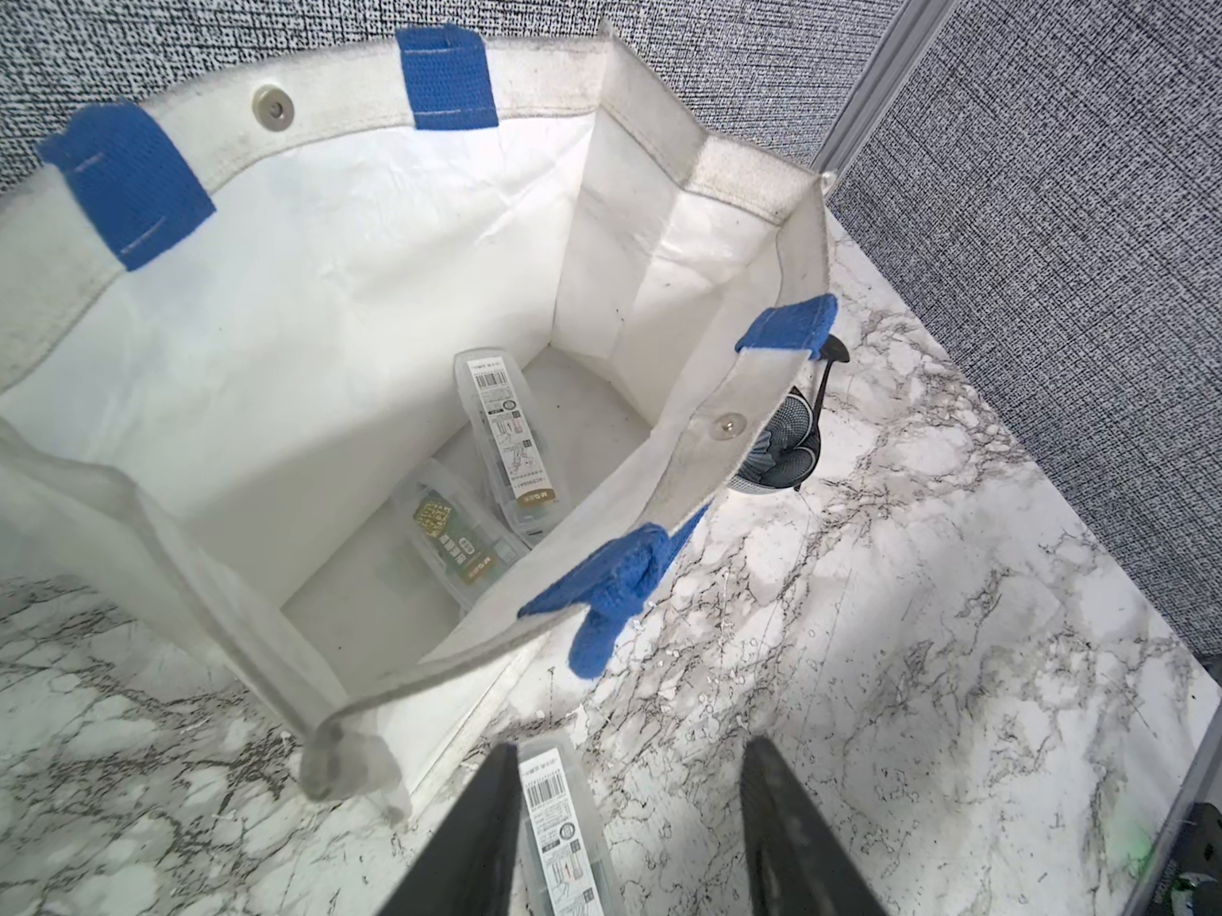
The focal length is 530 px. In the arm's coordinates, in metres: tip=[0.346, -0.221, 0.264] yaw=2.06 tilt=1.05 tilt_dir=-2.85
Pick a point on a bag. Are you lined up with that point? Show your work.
Bag: at (169, 350)
Going straight down, the gripper lands at: (480, 796)
Error right in the picture: about -0.142 m
Error up in the picture: about 0.127 m
Picture right, in the arm's axes = (cos(yaw), sin(yaw)) = (cos(2.06), sin(2.06)) = (-0.470, 0.883)
Picture up, in the arm's axes = (-sin(yaw), cos(yaw)) = (-0.883, -0.470)
Move = error right * picture right + error up * picture up = -0.142 * (-0.470, 0.883) + 0.127 * (-0.883, -0.470) = (-0.045, -0.185) m
New position = tip + move = (0.346, -0.221) + (-0.045, -0.185) = (0.301, -0.406) m
Length of the move = sqrt((-0.045)^2 + (-0.185)^2) = 0.190 m
Lined up (within 0.02 m)? 0.190 >= 0.02, so no
